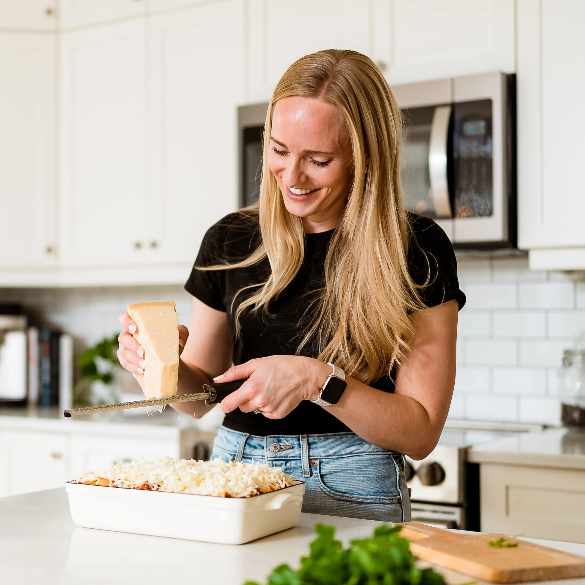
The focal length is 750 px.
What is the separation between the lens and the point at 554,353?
7.96ft

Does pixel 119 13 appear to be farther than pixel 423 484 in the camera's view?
Yes

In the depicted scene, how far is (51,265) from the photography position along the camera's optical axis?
2969 mm

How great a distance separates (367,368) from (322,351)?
84mm

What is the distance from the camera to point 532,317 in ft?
8.04

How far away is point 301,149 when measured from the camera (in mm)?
1270

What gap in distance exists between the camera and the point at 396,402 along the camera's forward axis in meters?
1.20

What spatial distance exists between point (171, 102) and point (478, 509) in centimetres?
172

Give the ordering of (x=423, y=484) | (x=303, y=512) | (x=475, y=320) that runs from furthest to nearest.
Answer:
(x=475, y=320) → (x=423, y=484) → (x=303, y=512)

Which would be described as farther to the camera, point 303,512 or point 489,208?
point 489,208

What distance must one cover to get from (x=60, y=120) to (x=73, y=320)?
896 mm

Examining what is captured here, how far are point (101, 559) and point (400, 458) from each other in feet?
1.86

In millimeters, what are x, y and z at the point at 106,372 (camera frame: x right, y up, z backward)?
(-753, -326, -3059)

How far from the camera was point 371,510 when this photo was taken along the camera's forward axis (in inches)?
48.0

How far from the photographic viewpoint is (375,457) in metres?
1.24

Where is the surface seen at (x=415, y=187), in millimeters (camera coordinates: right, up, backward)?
(360, 309, -2207)

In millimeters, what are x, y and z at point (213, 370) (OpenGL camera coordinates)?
(-156, -155, -1487)

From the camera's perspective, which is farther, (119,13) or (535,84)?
(119,13)

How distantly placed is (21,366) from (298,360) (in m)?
2.33

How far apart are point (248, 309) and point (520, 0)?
1348mm

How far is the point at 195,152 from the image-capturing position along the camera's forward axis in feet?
8.75

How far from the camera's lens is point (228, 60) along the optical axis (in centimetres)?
260

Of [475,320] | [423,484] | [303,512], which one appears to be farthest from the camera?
[475,320]
